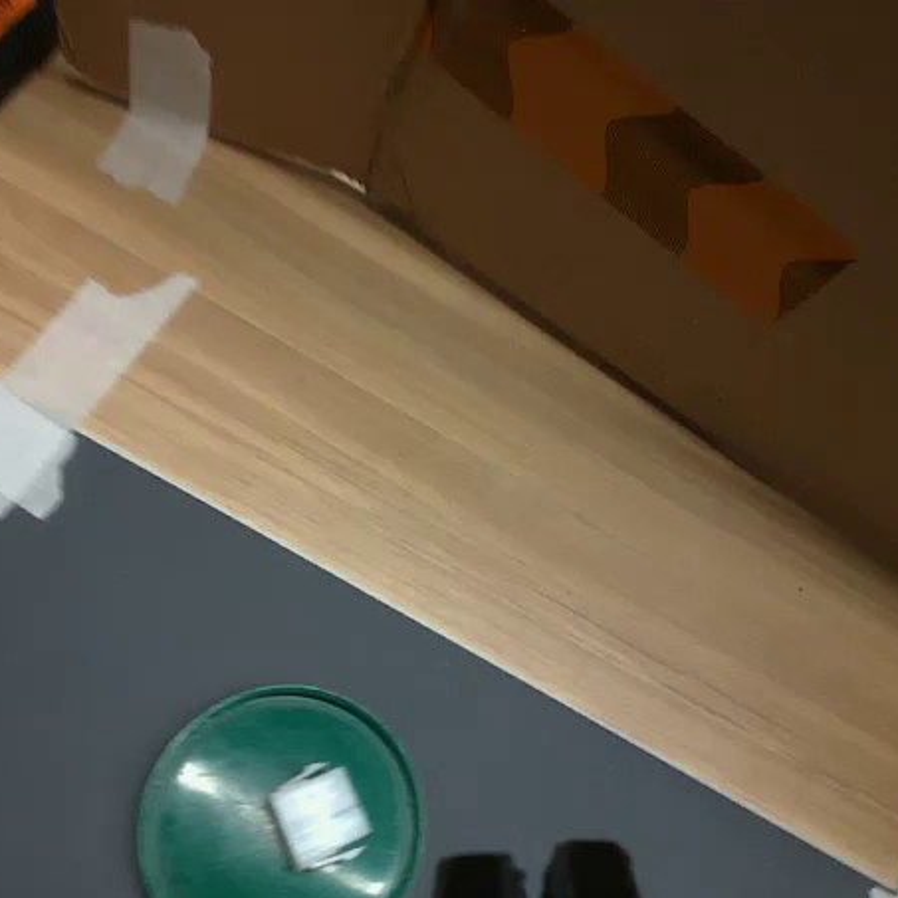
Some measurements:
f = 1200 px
Query: Determine whether the terminal is narrower than 50 mm.
Result: yes
Query: Need depth of the terminal from the camera. Use mm.
Result: ~387 mm
Query: Guess how far the lid is from the lens. Use mm.
Result: ~382 mm
